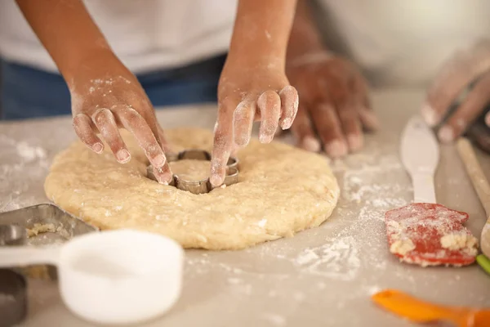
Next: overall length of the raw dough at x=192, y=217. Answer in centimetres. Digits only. 23.7
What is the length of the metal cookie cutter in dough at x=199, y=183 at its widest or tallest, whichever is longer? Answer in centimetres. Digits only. 7.8
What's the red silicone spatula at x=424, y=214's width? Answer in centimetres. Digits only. 6.4
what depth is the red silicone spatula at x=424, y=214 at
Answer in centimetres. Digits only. 66.4
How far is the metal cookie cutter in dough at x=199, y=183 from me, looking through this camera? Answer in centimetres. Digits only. 67.9
